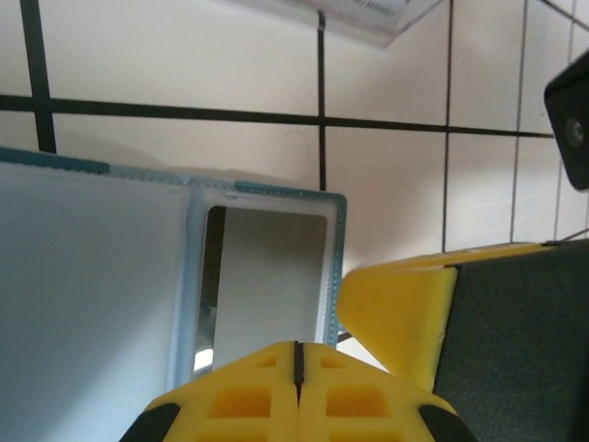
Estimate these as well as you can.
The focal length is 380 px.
Query: camera distance: the spot at pixel (541, 64) less than the spot at pixel (189, 397)? True or false?
Result: false
Query: Which one is deeper in the image, the spot at pixel (507, 146) or the spot at pixel (266, 220)?
Result: the spot at pixel (507, 146)
Query: As seen in the photo, which lies farther from the camera: the spot at pixel (527, 23) or the spot at pixel (146, 376)?
Result: the spot at pixel (527, 23)
Query: The spot at pixel (146, 376) is how far from the spot at pixel (527, 23) (mm)?
Result: 327 millimetres
Query: What's the range from the camera to the spot at pixel (256, 34) (mm)?
Result: 137 millimetres
